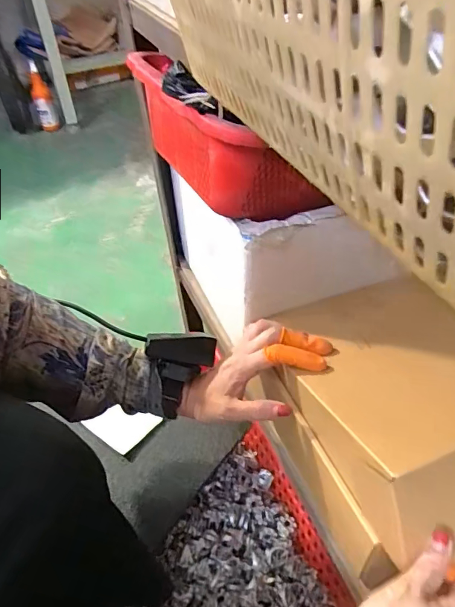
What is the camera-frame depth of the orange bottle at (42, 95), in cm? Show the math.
Edges: (29, 59), (53, 131)
Physical size parallel to the image plane: about 27.5 cm
Size in pixels = sqrt((53 - 29)^2 + (131 - 59)^2) = 76 px
Focal length: about 460 px
Depth = focal length * physical size / size in pixels = 460 * 27.5 / 76 = 166.4 cm
